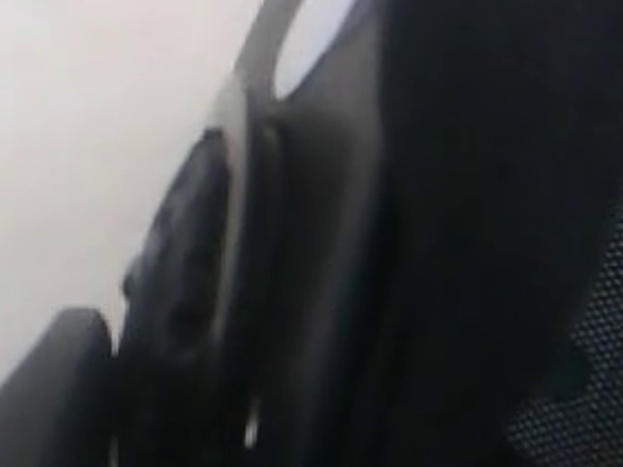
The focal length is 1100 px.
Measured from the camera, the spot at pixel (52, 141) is 13.4 inches away.
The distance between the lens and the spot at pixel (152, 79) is 13.5 inches.
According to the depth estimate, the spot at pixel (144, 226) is 13.5 inches from the camera.
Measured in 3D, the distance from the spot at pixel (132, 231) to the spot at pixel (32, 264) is 1.3 inches.
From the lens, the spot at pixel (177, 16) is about 13.5 inches away.
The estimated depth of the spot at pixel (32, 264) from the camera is 13.3 inches.
